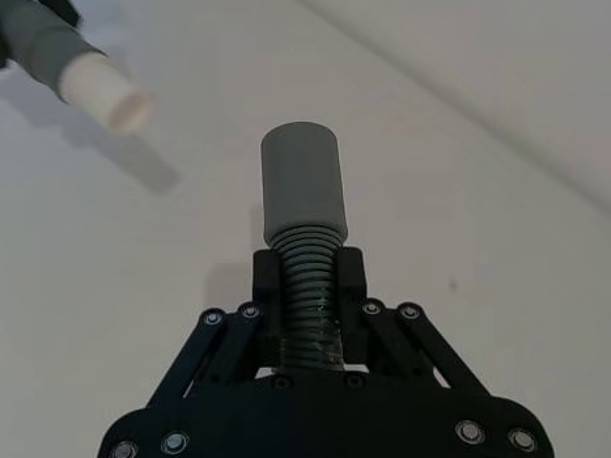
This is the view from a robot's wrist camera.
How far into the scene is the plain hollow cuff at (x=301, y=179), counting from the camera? approximately 16.9 cm
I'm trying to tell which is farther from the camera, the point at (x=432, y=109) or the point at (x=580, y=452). the point at (x=432, y=109)
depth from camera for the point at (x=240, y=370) approximately 14.0 cm
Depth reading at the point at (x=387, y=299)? approximately 28.2 cm
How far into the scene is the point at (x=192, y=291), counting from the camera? approximately 26.7 cm
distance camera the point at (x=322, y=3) approximately 47.6 cm
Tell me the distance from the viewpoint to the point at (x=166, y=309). approximately 25.9 cm
